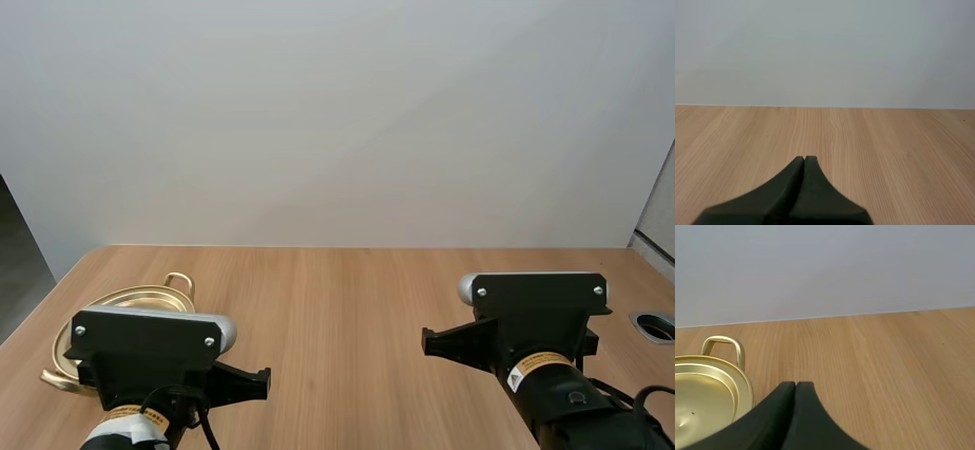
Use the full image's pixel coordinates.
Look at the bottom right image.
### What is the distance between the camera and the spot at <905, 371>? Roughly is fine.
Looks like 36 cm.

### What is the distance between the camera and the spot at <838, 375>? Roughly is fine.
Looks like 36 cm.

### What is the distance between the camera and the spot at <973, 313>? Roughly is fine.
Looks like 48 cm.

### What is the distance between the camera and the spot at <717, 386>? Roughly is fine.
Looks like 24 cm.

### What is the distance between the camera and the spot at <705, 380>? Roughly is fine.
Looks like 25 cm.

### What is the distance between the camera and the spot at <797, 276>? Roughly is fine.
Looks like 47 cm.

